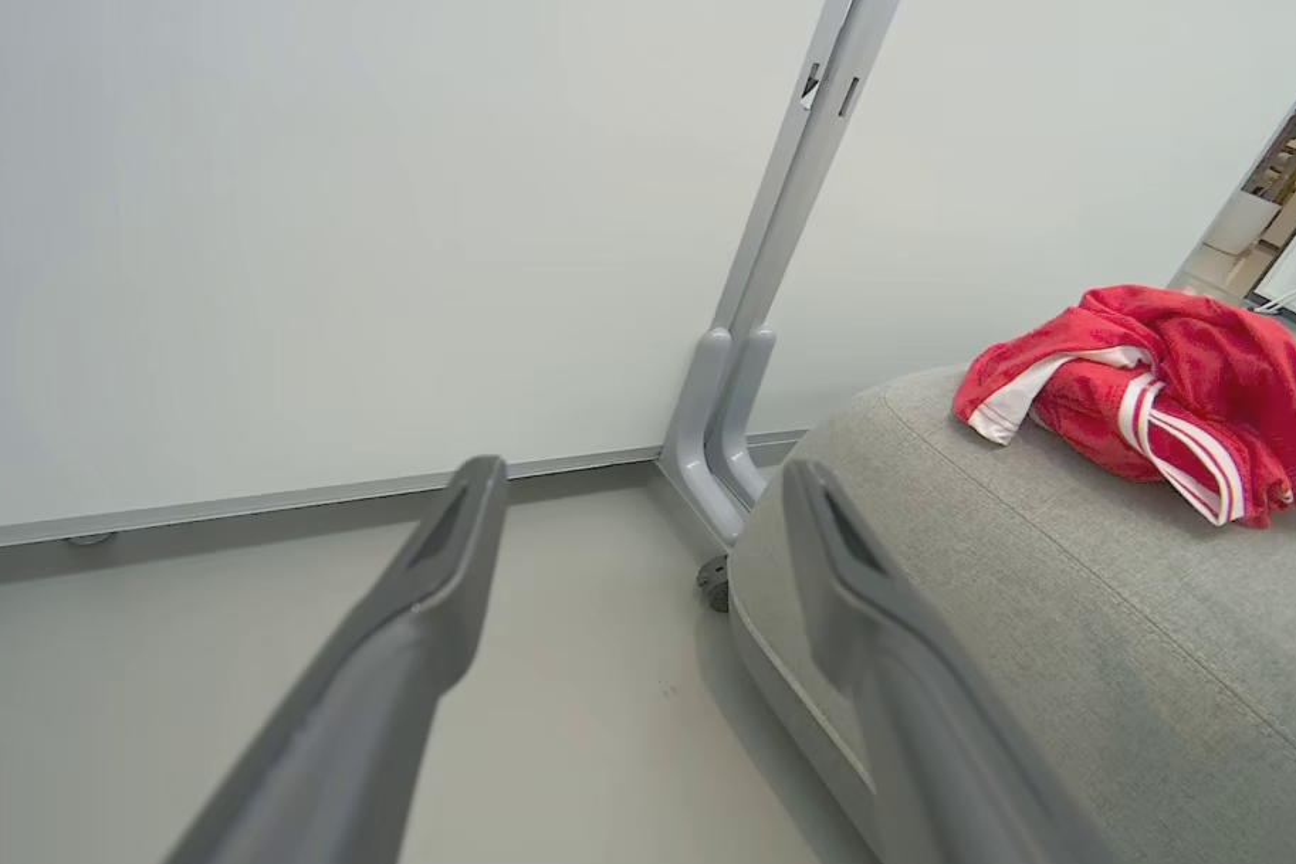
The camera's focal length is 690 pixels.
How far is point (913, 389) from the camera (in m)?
0.525
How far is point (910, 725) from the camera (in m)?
0.073
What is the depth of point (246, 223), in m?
0.478
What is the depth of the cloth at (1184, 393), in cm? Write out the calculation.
Actual span: about 11.7 cm
Edges: (1152, 481), (1219, 303)
Span in the image = sqrt((1219 - 1152)^2 + (481 - 303)^2) = 190 px
Depth = focal length * actual span / span in the image = 690 * 11.7 / 190 = 42.5 cm
